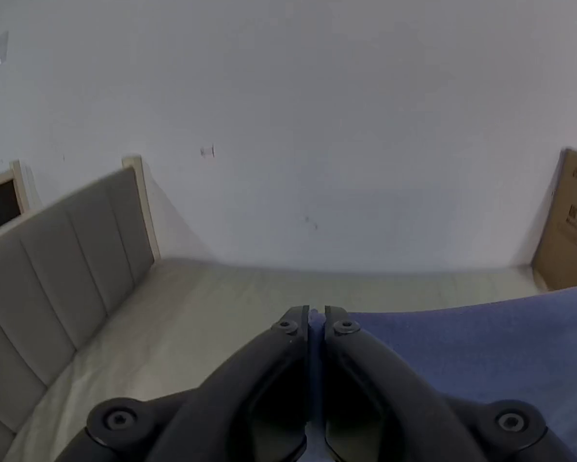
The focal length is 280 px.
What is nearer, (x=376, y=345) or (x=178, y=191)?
(x=376, y=345)

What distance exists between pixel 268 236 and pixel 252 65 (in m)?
0.546

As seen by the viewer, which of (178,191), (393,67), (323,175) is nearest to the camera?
(393,67)

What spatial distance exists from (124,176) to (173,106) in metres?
0.279

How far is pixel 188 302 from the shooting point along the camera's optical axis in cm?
78.1

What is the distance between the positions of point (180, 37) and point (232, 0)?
0.647ft

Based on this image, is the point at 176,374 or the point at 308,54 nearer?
the point at 176,374

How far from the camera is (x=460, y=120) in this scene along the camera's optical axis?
2.173 feet

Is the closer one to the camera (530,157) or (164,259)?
(530,157)

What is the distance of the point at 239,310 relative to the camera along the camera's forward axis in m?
0.760

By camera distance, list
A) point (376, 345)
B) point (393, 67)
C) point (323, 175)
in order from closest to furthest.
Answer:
1. point (376, 345)
2. point (393, 67)
3. point (323, 175)

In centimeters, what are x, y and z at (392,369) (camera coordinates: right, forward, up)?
(2.8, 6.8, -4.0)

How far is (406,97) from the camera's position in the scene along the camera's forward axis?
662 millimetres

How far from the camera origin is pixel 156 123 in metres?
0.799

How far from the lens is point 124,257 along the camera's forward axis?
0.818 meters

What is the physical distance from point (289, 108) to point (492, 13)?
2.356ft

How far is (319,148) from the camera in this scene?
0.772 m

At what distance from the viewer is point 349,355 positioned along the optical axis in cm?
7.7

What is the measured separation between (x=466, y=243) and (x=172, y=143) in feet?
3.528

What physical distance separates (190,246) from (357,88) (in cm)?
78.9

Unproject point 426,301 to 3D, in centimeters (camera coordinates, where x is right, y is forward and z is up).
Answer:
(42.0, 76.8, -23.2)

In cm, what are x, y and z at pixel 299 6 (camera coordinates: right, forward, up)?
(1.5, 58.2, 61.3)

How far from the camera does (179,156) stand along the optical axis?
843mm
